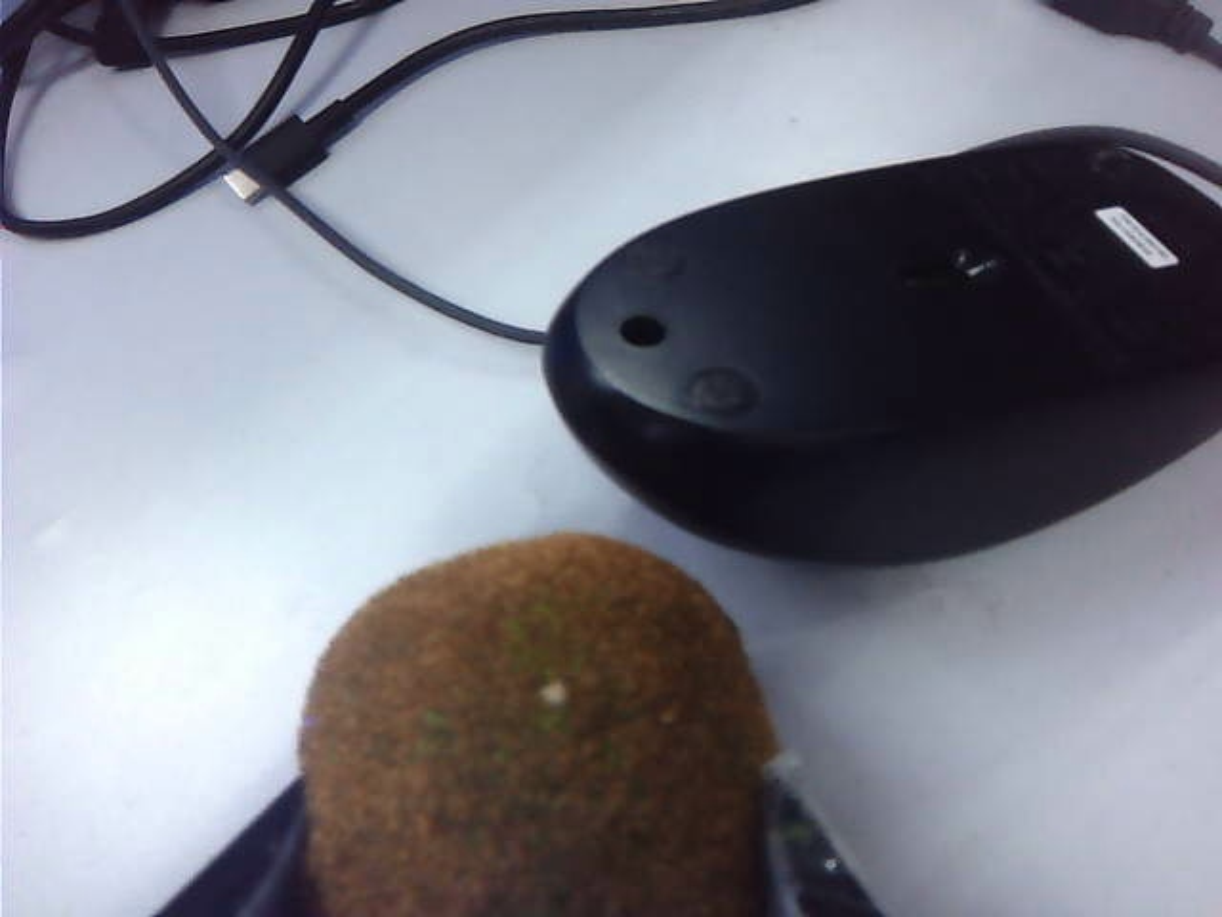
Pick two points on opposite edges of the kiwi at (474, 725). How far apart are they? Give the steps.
True size ≈ 5.1 cm
Edges: (304, 725), (770, 725)
Apparent size = 770 - 304 = 466 px
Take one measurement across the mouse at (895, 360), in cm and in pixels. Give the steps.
True size ≈ 5.7 cm
Edges: (860, 173), (932, 558)
Apparent size = sqrt((932 - 860)^2 + (558 - 173)^2) = 392 px
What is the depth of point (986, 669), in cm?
12.7
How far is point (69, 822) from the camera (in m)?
0.146
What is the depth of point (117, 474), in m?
0.180
